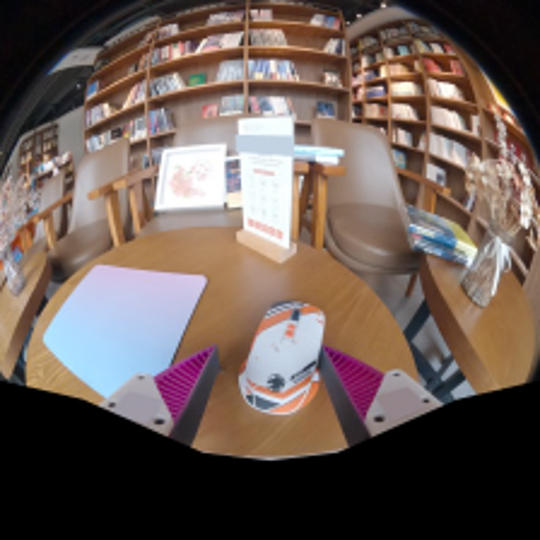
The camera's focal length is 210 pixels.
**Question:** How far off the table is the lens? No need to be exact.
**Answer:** 19 centimeters

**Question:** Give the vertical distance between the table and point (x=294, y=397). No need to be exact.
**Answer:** 3 centimeters

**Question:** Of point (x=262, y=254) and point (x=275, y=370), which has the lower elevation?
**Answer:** point (x=262, y=254)

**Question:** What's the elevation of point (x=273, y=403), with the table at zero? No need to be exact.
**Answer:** 3 centimeters

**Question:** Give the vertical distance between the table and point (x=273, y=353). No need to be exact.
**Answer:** 6 centimeters

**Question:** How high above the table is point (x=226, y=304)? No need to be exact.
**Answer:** 0 centimeters

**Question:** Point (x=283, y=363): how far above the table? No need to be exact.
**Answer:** 6 centimeters

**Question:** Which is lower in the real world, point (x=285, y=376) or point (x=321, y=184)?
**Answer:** point (x=321, y=184)

